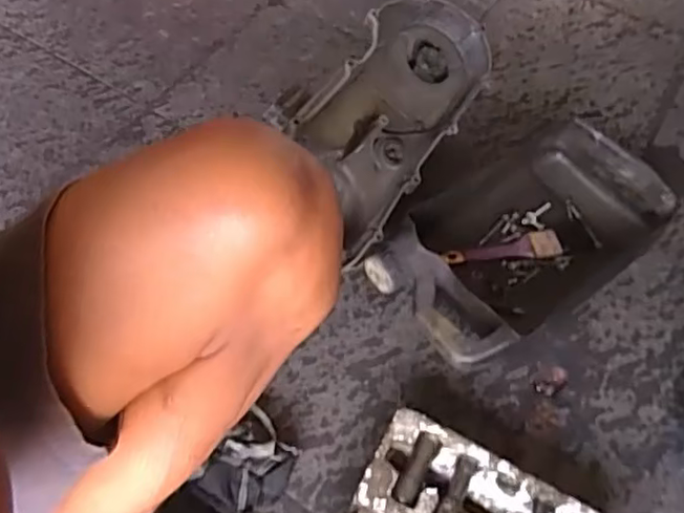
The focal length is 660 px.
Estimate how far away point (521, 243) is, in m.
0.689
